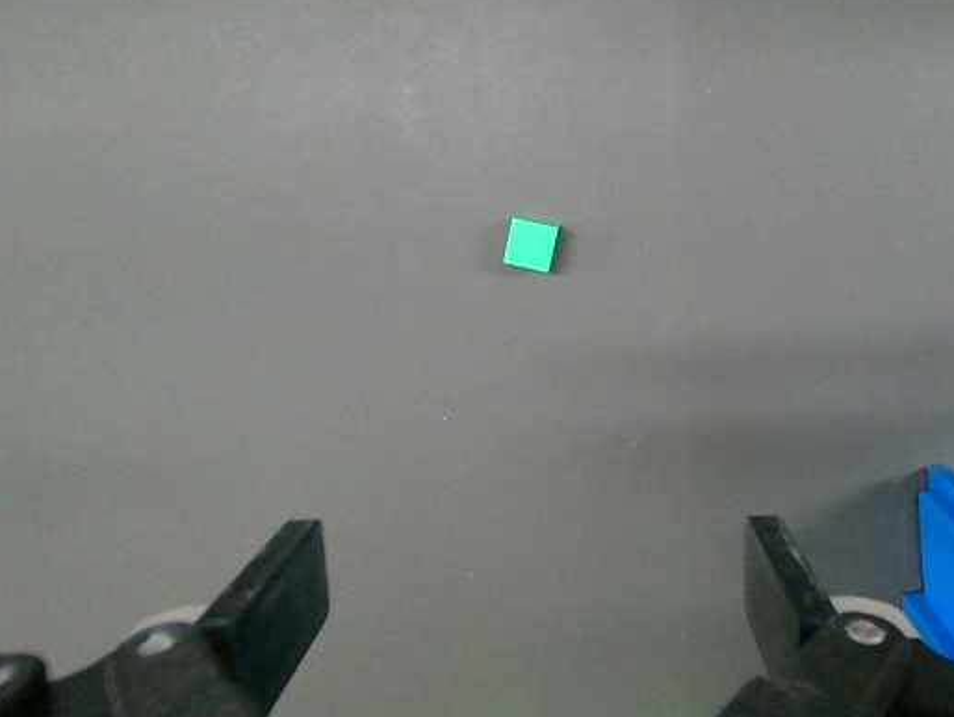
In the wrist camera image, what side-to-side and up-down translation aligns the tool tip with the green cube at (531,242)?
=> Left: 2.9 cm, up: 6.7 cm
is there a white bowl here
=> No
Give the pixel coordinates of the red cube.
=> Not in this picture
